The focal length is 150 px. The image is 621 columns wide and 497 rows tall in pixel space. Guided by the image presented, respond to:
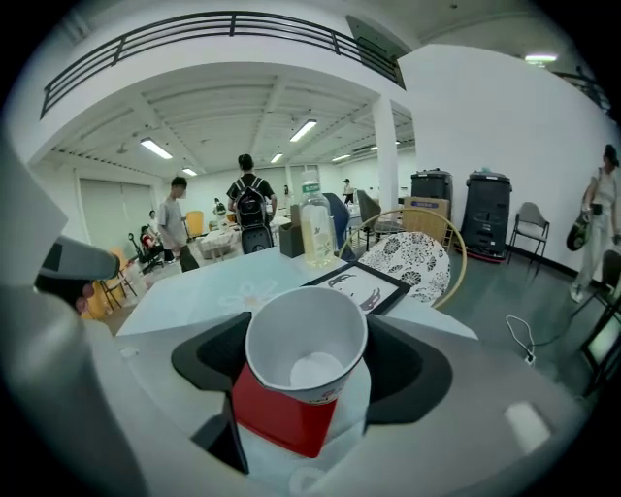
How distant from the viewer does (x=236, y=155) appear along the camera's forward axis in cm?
429.5

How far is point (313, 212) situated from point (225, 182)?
612.8 cm

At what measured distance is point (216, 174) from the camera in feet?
15.597

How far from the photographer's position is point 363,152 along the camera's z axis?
4602 millimetres

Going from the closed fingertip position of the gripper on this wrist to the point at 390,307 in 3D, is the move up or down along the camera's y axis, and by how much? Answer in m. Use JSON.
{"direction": "down", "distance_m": 0.050}

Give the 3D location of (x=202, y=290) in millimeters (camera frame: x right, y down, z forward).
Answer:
(-283, 118, 329)

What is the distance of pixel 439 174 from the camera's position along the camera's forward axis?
1.462m

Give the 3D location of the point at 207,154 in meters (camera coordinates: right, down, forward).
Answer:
(-3.136, -2.791, 3.534)

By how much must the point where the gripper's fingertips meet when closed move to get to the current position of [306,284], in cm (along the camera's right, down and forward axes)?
(-0.1, 2.8, 19.4)

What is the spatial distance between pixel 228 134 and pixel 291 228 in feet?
13.206

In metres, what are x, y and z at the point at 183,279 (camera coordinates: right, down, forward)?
(-0.413, 0.108, 0.390)

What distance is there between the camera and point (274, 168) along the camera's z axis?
506.8 cm

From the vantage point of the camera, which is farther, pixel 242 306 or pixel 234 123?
pixel 234 123

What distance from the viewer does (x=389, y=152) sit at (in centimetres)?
185.1

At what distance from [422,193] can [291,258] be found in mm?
2264

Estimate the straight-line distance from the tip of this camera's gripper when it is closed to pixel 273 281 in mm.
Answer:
258

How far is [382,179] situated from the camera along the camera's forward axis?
209.2 centimetres

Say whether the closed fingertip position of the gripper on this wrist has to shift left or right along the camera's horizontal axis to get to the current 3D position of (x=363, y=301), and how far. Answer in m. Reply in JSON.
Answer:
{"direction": "right", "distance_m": 0.099}

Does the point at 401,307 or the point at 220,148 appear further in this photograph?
the point at 220,148

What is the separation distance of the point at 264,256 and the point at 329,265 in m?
0.238

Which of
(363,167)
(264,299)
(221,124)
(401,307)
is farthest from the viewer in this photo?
(363,167)

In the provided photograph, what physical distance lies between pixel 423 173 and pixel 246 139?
417.5 centimetres

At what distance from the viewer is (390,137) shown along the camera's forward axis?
1.784 metres

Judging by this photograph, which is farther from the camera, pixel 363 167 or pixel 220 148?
pixel 363 167

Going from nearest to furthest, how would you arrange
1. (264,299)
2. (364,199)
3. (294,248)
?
(264,299)
(294,248)
(364,199)

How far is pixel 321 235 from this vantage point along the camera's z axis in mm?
356

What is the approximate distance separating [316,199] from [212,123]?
3543mm
